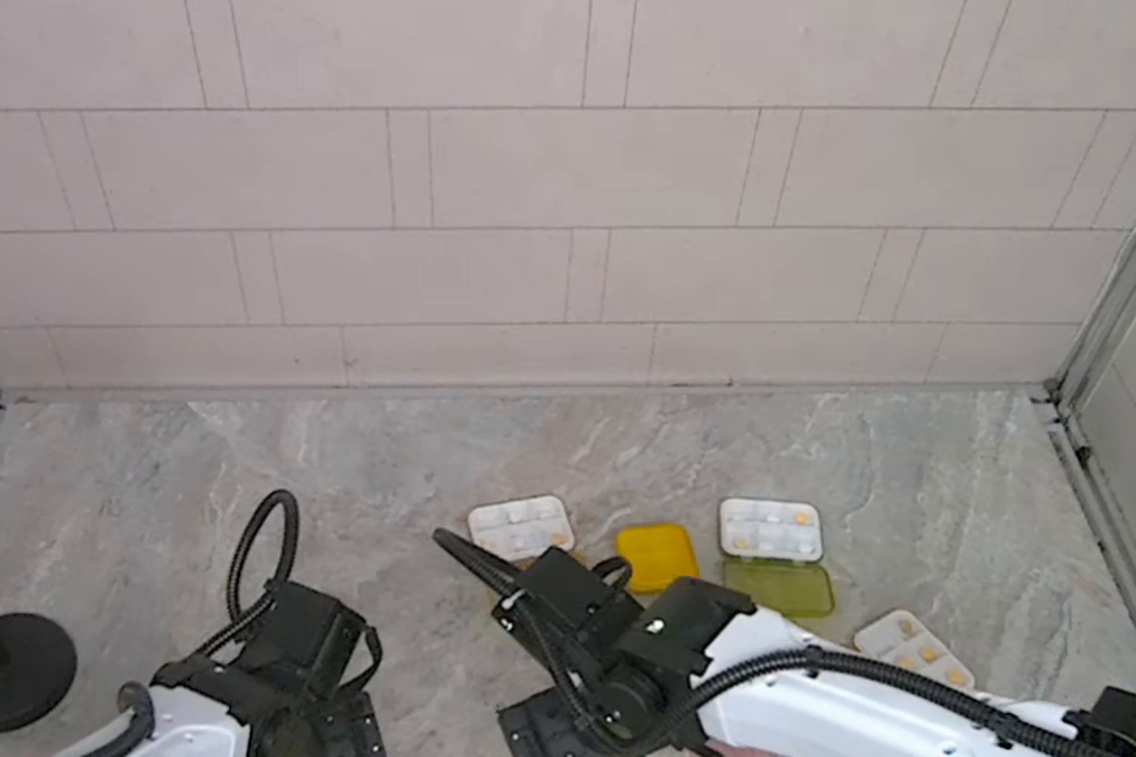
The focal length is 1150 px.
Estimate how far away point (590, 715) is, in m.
0.648
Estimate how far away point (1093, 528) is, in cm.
113.9
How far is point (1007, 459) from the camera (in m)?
1.174
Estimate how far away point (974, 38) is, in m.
0.971
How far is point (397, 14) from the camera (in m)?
0.951
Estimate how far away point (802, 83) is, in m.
1.001
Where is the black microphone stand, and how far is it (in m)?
(13, 662), 1.013 m
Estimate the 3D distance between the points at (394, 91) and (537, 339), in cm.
31.1
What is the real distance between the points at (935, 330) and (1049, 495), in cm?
20.7
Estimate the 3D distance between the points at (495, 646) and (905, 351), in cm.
56.9
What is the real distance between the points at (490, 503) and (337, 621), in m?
0.399
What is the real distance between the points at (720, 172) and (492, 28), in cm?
25.5
